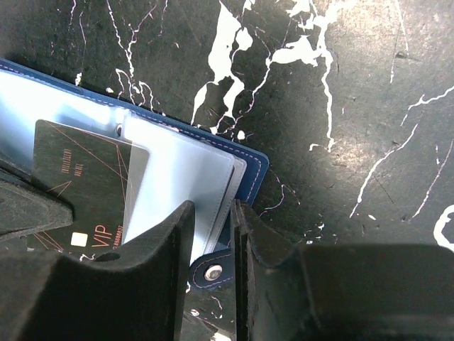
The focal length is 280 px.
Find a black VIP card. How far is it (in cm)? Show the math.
Pixel: (81, 166)
Edges: (33, 183), (126, 195)
Apparent span = √((126 - 33)² + (195 - 183)²) = 94 px
Physical span ≈ 4.9 cm
Distance = focal length · physical span / apparent span = 280 · 4.9 / 94 = 14.6 cm
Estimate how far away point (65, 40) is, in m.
0.137
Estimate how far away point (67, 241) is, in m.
0.168
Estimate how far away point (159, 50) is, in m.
0.130
